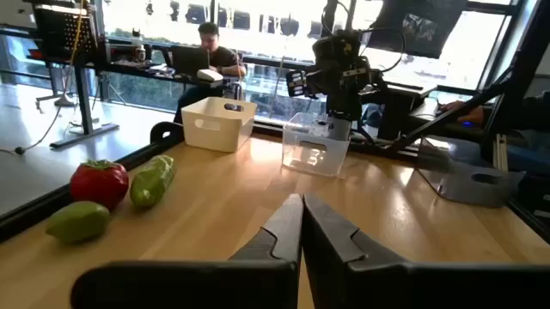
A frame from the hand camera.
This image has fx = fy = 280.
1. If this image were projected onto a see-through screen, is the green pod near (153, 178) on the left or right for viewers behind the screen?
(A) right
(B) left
A
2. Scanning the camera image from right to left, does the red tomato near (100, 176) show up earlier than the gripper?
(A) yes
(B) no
B
